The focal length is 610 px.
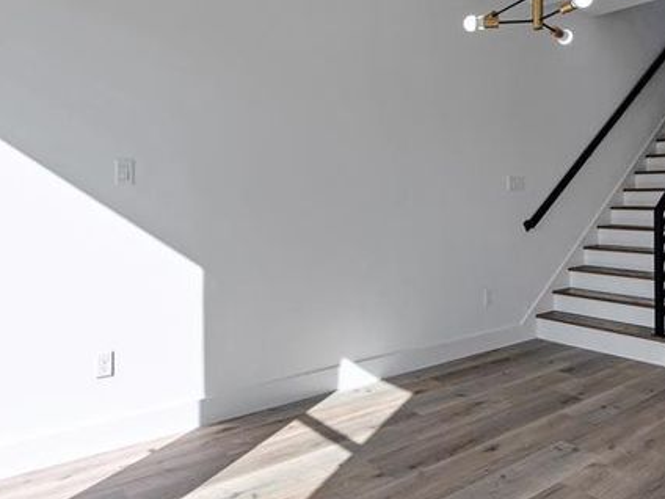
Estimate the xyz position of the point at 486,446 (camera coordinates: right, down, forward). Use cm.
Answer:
(77, 95, 299)

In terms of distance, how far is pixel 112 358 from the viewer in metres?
3.07

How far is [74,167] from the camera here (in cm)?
288

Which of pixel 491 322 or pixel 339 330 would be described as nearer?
pixel 339 330

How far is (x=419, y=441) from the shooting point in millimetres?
3085

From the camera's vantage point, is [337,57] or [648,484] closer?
[648,484]

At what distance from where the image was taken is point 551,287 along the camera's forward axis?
5059 millimetres

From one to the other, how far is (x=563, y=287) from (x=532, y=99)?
1662mm

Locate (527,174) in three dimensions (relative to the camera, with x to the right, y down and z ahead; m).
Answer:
(1.62, -0.62, 4.79)

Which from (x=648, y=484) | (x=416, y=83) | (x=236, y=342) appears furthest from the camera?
(x=416, y=83)

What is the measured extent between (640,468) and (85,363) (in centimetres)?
257

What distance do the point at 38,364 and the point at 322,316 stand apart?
59.9 inches

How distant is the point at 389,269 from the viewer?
4.03m

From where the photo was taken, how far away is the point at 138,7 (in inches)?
117

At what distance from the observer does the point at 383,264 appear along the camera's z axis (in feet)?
13.1

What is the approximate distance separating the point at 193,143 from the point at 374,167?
121 cm

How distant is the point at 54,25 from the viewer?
2.78 m

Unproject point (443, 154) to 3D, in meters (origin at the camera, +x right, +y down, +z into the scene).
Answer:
(0.81, -0.69, 4.24)

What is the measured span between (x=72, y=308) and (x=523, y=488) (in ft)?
7.03

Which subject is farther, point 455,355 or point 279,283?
point 455,355

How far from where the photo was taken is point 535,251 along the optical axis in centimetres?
491

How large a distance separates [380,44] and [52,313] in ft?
8.07

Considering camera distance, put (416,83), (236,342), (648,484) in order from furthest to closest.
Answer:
(416,83)
(236,342)
(648,484)
